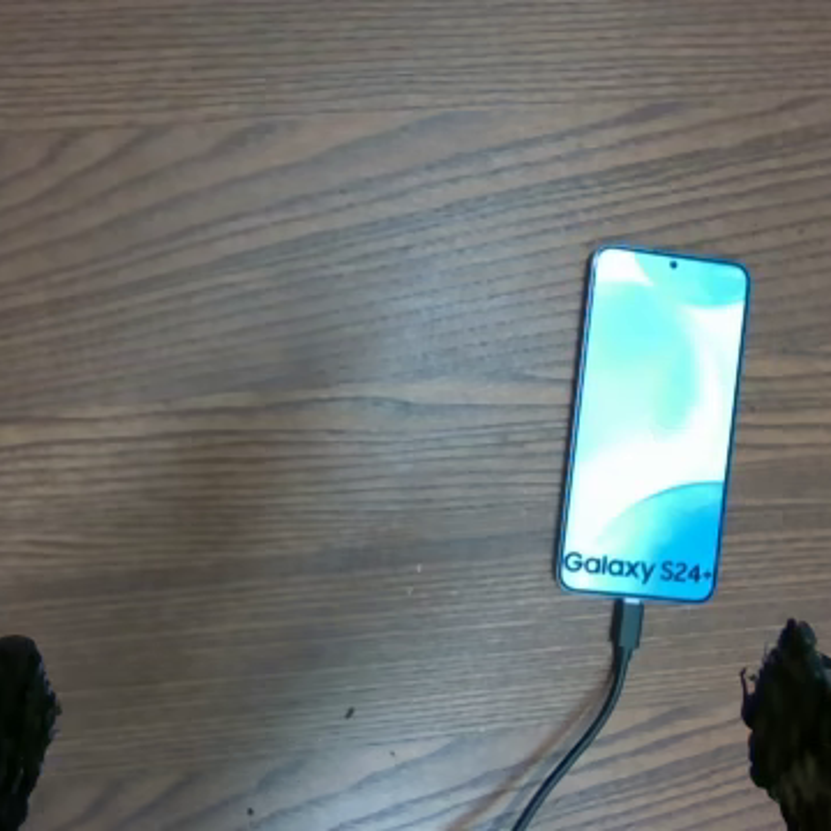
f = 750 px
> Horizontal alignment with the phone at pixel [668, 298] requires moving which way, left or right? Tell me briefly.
The phone at pixel [668, 298] lies to the gripper's right.
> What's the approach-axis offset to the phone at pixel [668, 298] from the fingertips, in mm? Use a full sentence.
The forward distance from the fingertips along the gripper's pointing direction to the phone at pixel [668, 298] is 258 mm.
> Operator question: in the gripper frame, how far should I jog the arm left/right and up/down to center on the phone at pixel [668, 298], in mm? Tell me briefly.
Go 115 mm right and 29 mm down.
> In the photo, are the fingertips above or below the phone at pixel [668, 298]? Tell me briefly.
In the photo, the fingertips are below the phone at pixel [668, 298].
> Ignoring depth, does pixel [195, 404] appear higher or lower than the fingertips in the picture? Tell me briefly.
Pixel [195, 404] is higher in the picture.
